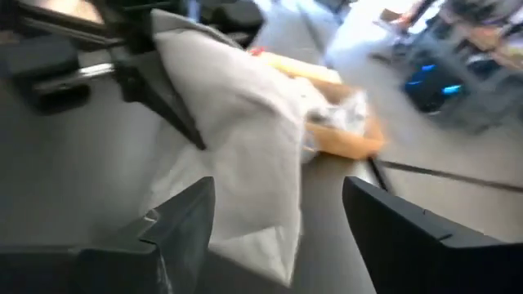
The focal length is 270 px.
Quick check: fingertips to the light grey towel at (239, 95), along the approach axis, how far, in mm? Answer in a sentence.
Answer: The approach-axis offset between the TCP and the light grey towel at (239, 95) is 84 mm.
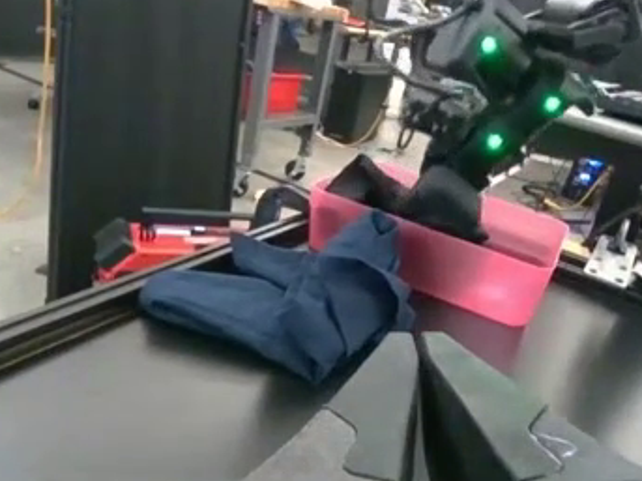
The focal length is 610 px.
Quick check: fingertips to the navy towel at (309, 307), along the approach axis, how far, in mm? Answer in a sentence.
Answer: The approach-axis offset between the TCP and the navy towel at (309, 307) is 296 mm.
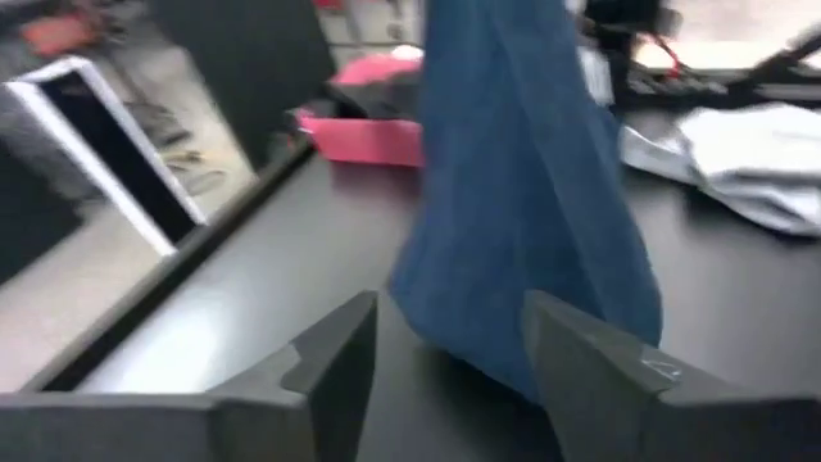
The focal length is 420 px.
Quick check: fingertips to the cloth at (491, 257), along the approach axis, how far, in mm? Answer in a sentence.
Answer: The approach-axis offset between the TCP and the cloth at (491, 257) is 103 mm.
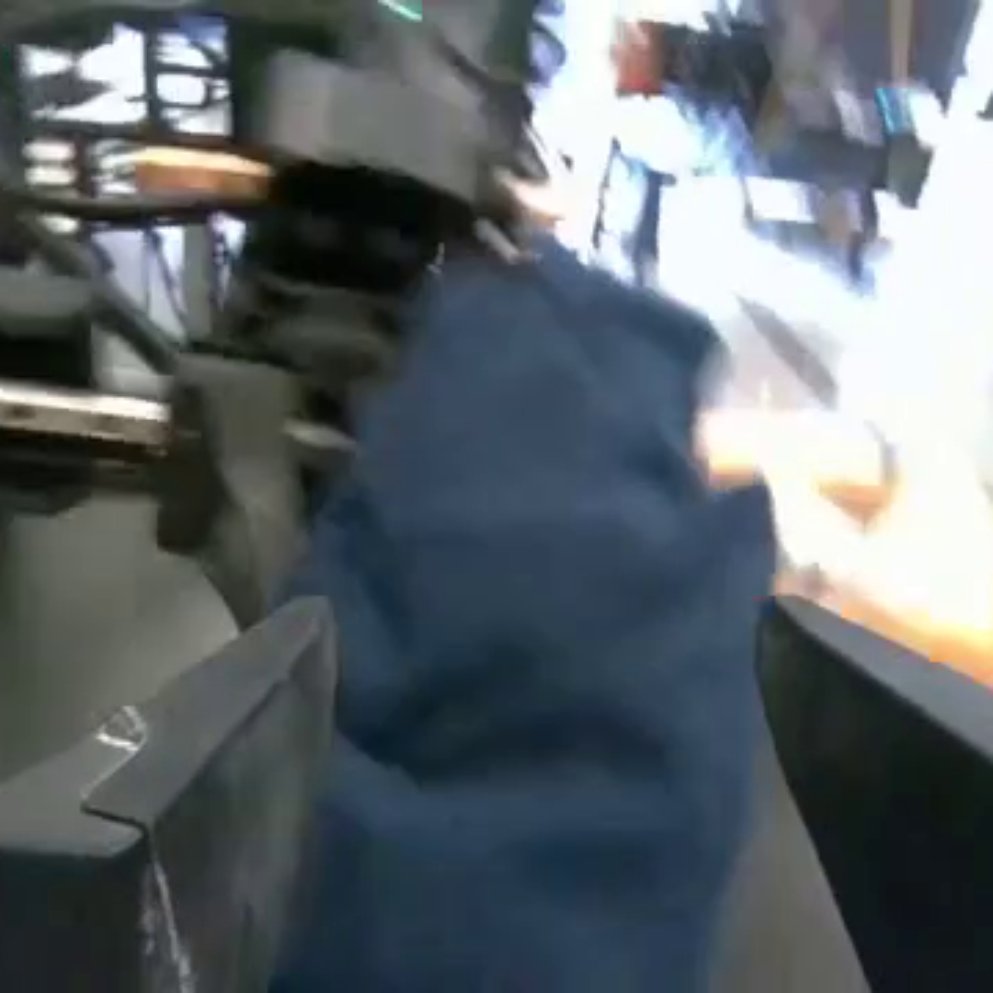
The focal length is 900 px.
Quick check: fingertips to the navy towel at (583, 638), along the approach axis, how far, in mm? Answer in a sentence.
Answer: The approach-axis offset between the TCP and the navy towel at (583, 638) is 48 mm.
